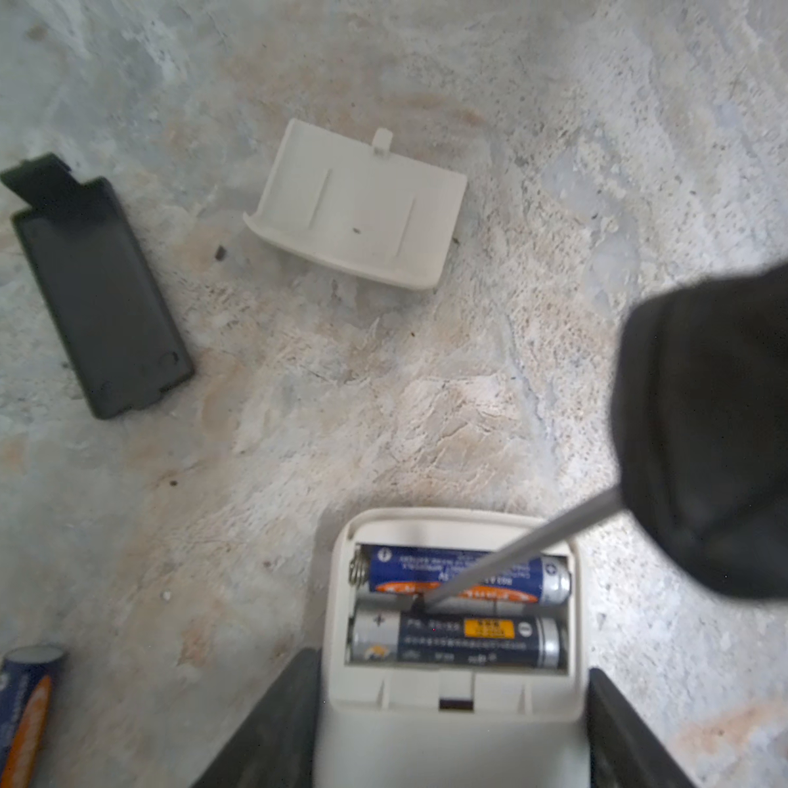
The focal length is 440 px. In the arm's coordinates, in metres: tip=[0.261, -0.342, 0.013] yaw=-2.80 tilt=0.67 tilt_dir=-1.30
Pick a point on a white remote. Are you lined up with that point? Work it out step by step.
White remote: at (450, 744)
Going straight down, the gripper lands at: (433, 674)
Offset right in the picture: about 0.003 m
Offset up in the picture: about -0.007 m
Picture right, in the arm's axes = (cos(yaw), sin(yaw)) = (cos(-2.80), sin(-2.80)) = (-0.942, -0.335)
Picture up, in the arm's axes = (-sin(yaw), cos(yaw)) = (0.335, -0.942)
Move = offset right * picture right + offset up * picture up = 0.003 * (-0.942, -0.335) + (-0.007) * (0.335, -0.942) = (-0.005, 0.006) m
Target = tip + move = (0.261, -0.342) + (-0.005, 0.006) = (0.256, -0.336) m
Distance to move = sqrt((-0.005)^2 + 0.006^2) = 0.008 m
Lined up (within 0.02 m)? 0.008 < 0.02, so yes
